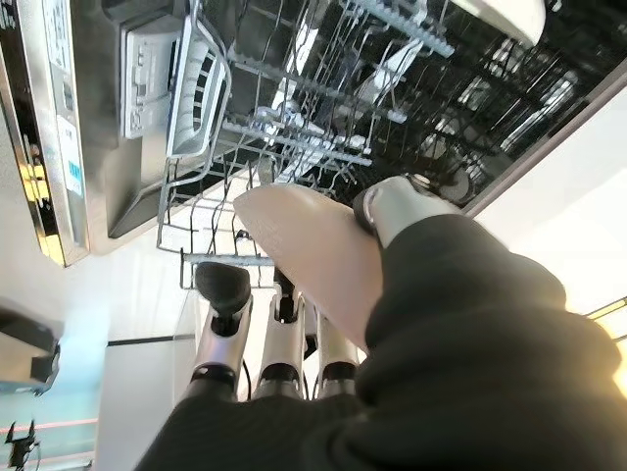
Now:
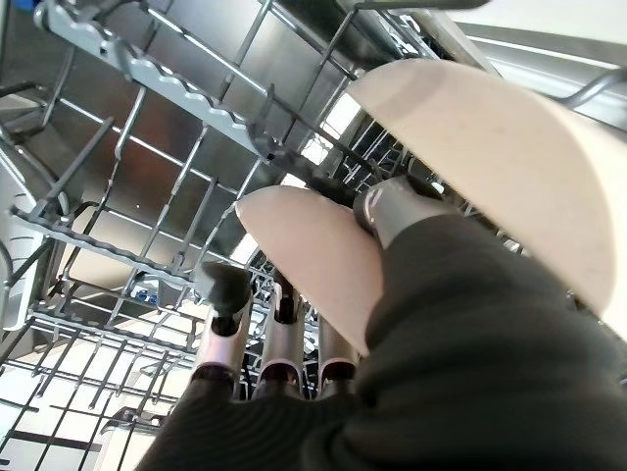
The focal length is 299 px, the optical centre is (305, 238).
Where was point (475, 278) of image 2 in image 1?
on the gripper
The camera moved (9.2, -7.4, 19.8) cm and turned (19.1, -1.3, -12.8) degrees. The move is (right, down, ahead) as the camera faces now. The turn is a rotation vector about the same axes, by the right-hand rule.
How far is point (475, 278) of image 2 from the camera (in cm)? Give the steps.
In image 1: it moves with the camera, so can't triangulate
Depth by eye ~ 5.5 cm
